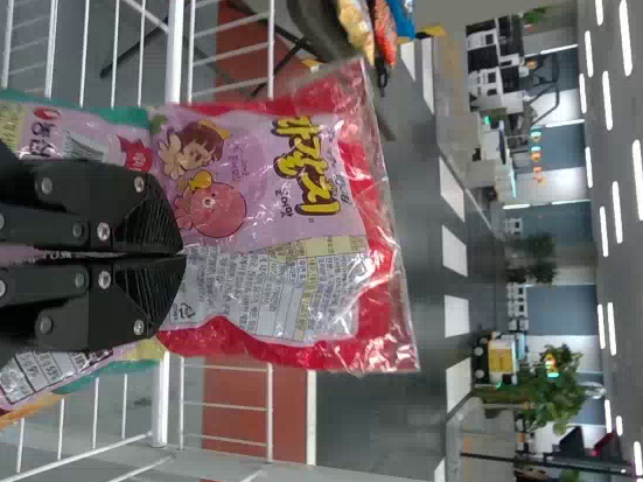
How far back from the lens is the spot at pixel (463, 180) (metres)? 6.841 metres.
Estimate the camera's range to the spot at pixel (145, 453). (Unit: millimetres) 343 millimetres.
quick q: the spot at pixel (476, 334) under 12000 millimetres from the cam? Yes.
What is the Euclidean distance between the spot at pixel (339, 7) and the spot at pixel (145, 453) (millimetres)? 1063 millimetres.
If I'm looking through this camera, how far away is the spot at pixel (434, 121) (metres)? 5.795 metres.
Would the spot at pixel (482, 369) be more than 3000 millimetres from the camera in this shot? Yes.
